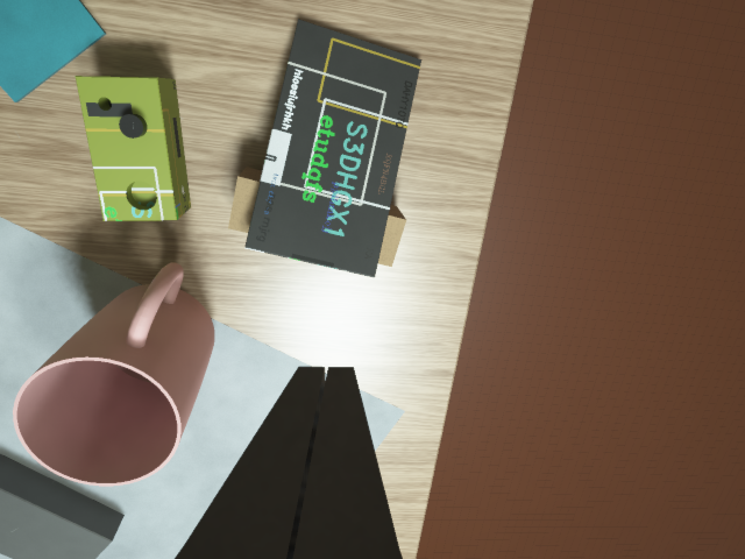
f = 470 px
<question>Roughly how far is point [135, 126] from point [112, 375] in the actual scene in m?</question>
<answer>0.182 m</answer>
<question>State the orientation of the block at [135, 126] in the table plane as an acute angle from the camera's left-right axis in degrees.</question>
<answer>89 degrees</answer>
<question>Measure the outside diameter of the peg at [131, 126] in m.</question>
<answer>0.013 m</answer>
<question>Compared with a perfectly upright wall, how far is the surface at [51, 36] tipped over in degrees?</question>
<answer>90 degrees</answer>
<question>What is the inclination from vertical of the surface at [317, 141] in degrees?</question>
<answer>67 degrees</answer>
